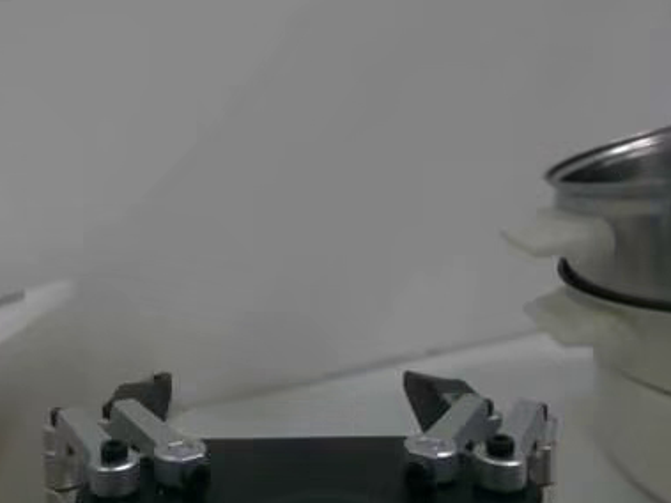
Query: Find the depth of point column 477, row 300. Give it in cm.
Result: Roughly 72.9cm
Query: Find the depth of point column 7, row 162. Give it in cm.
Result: Roughly 65.0cm
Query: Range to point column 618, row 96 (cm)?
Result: Roughly 69.6cm
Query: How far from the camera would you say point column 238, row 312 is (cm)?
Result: Roughly 71.2cm
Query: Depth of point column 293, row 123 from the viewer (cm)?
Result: Roughly 67.3cm
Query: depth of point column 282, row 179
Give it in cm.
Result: Roughly 68.4cm
